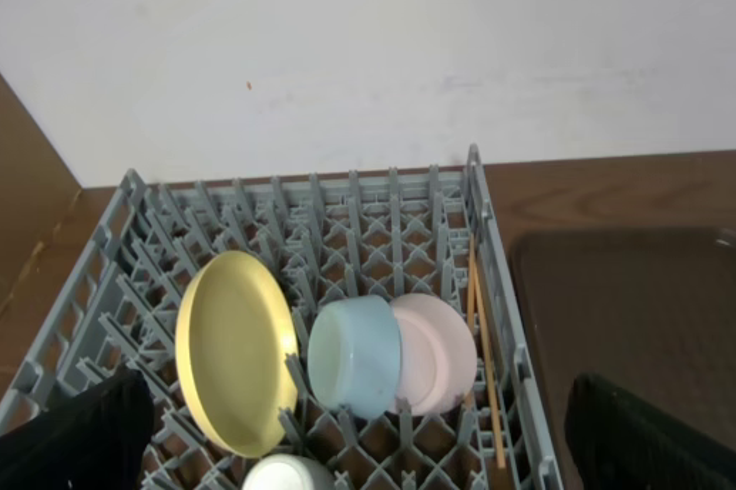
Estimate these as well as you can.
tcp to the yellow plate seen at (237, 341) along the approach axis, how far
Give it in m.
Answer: 0.28m along the approach axis.
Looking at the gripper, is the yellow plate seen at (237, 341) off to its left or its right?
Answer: Left.
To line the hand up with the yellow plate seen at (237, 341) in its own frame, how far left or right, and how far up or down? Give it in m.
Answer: It's 0.11m to the left and 0.21m down.
